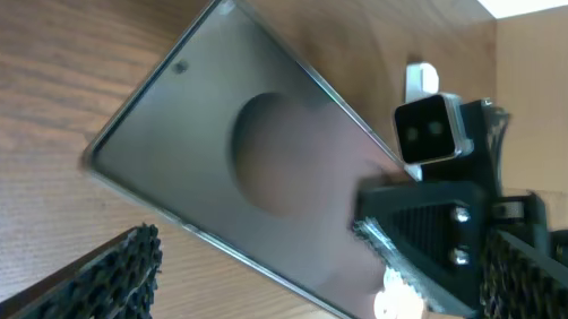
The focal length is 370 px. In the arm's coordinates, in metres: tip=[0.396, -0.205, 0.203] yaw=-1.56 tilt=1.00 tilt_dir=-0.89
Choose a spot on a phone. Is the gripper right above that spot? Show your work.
Phone: at (234, 144)
Where the gripper would land: (238, 230)
Gap right in the image ≈ -0.001 m
Gap up in the image ≈ 0.028 m
Image right, in the arm's axes = (cos(yaw), sin(yaw)) = (cos(-1.56), sin(-1.56)) = (0.011, -1.000)
Image up, in the arm's axes = (-sin(yaw), cos(yaw)) = (1.000, 0.011)
Move = gap right · image right + gap up · image up = -0.001 · (0.011, -1.000) + 0.028 · (1.000, 0.011) = (0.028, 0.001) m
Goal = tip + move = (0.396, -0.205) + (0.028, 0.001) = (0.424, -0.204) m
Length of the move = √(0.028² + 0.001²) = 0.028 m
Lined up (within 0.02 m)? 0.028 ≥ 0.02, so no
